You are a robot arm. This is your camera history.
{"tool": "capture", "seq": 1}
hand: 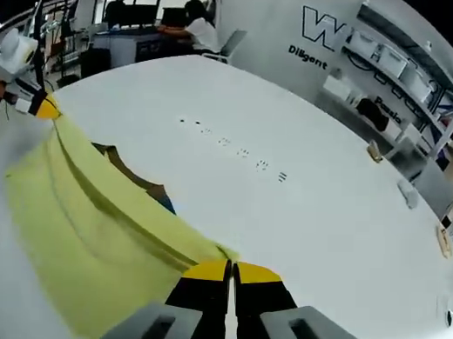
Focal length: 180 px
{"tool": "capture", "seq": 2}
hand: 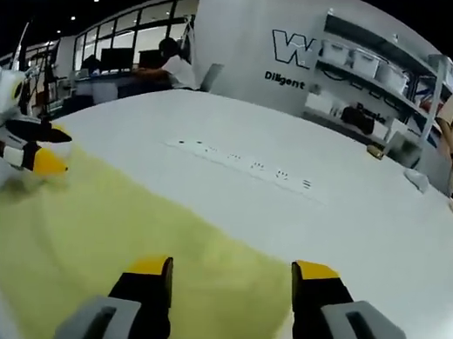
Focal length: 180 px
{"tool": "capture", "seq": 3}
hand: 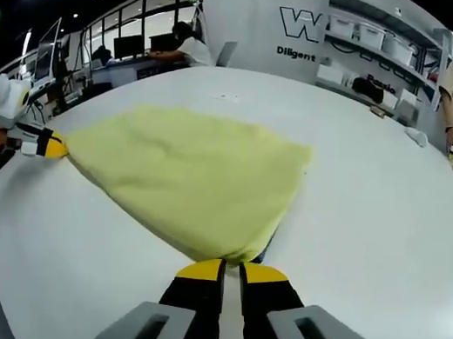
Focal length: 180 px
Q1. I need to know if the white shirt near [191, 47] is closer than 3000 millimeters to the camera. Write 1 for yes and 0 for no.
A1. 1

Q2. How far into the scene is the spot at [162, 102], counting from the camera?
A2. It's 406 millimeters away.

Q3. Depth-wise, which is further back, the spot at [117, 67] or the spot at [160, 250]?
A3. The spot at [117, 67].

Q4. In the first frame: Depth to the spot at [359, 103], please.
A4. It's 1357 millimeters away.

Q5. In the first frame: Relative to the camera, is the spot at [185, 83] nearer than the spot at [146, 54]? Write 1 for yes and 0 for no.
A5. 1

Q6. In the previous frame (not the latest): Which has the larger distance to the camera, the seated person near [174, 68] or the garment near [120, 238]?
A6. The seated person lies farther out.

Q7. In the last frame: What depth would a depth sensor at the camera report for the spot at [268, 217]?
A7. I'd say 140 millimeters.

